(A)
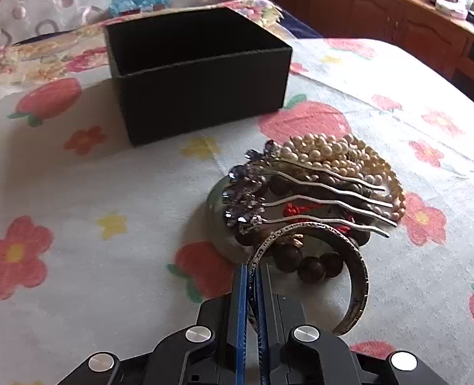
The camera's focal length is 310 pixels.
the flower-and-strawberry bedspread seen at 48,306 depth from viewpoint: 0.132 m
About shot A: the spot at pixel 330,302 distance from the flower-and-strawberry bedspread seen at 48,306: 0.145 m
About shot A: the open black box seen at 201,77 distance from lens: 0.196 m
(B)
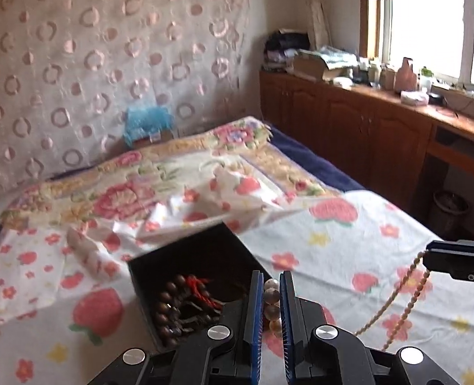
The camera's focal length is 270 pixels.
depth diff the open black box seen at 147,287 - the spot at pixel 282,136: -1.066 m
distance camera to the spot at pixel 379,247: 0.342 m
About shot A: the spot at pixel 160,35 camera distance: 0.269 m
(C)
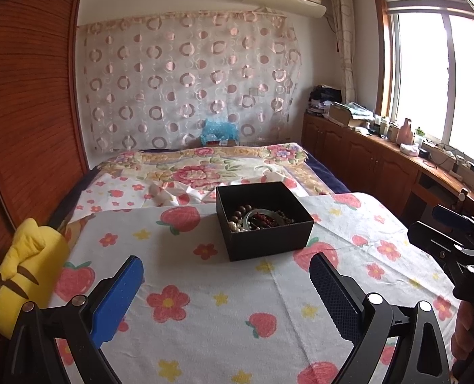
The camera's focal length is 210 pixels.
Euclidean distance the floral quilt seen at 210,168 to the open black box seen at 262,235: 1.014 m
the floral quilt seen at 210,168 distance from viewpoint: 1.249 m
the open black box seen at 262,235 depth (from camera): 0.275 m
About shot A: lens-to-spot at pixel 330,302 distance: 0.144 m
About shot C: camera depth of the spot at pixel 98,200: 0.767 m
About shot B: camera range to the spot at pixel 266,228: 0.401 m
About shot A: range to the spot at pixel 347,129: 0.240 m
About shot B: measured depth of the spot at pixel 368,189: 1.516 m
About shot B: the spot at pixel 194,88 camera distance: 1.982 m
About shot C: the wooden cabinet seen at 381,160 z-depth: 1.241 m
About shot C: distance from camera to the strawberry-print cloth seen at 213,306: 0.224 m
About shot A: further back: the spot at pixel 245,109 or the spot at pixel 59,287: The spot at pixel 245,109
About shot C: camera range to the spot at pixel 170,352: 0.164 m
